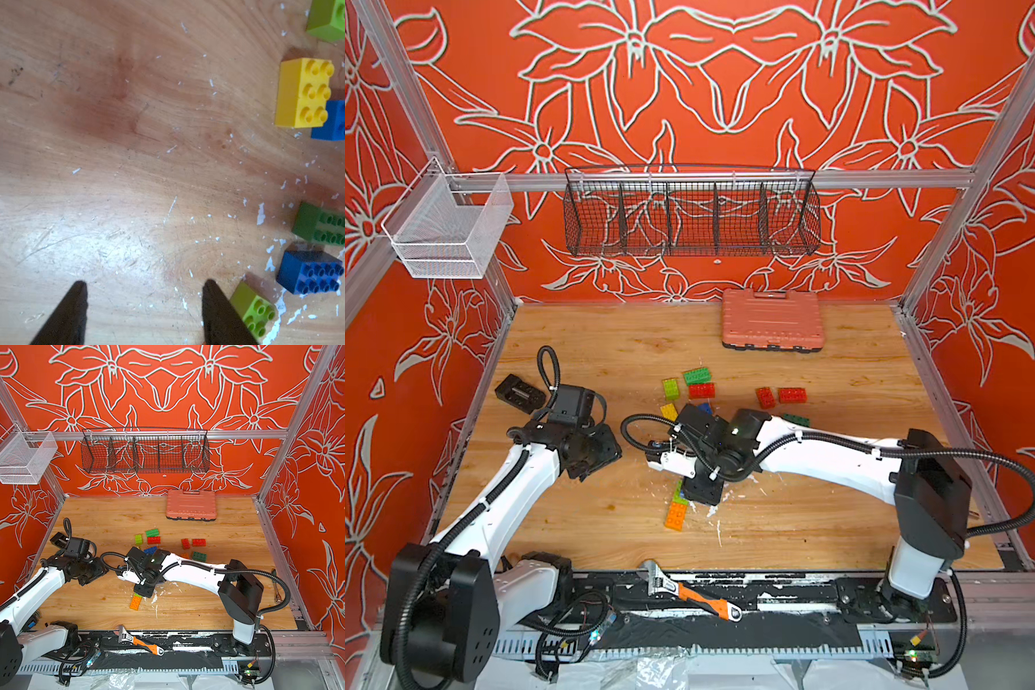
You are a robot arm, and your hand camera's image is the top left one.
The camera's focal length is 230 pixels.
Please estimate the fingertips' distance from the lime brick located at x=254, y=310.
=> 16 cm
